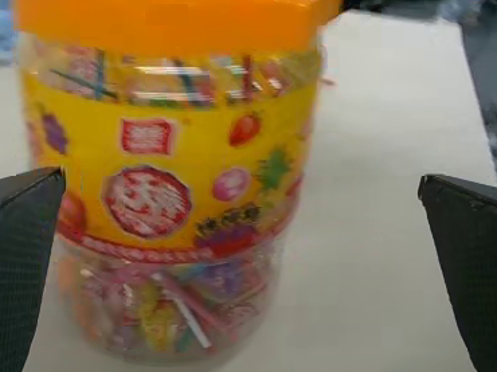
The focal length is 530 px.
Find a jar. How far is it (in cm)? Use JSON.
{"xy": [172, 12], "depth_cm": 16.8}
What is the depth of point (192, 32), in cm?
17.1
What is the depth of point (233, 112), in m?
0.185
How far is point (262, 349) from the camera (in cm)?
26.3
